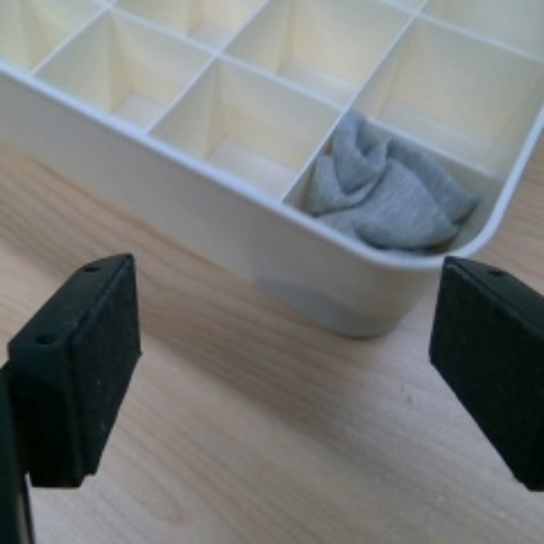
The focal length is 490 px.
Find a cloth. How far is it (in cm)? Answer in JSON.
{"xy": [386, 196], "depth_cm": 18.2}
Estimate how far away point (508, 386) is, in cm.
7.7
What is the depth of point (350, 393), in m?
0.185
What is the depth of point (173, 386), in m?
0.189
